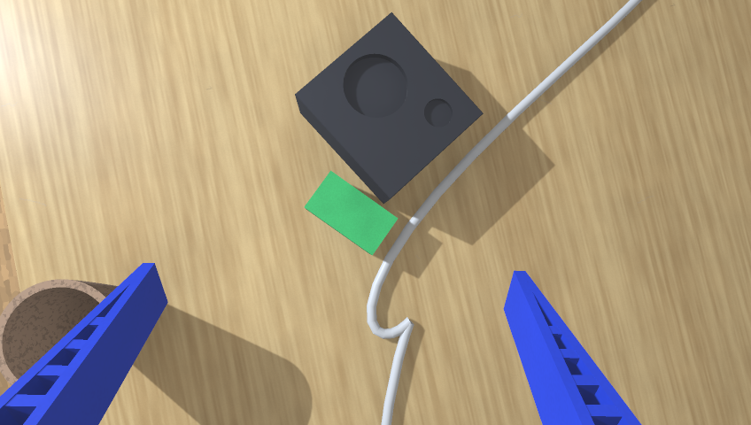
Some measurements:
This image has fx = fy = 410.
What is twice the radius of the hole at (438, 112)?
approx. 0.7 inches
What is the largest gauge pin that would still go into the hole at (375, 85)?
approx. 1.6 inches
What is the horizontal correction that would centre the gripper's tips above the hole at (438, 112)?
approx. 4.5 inches
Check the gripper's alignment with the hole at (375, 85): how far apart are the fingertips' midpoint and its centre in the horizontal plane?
approx. 4.5 inches
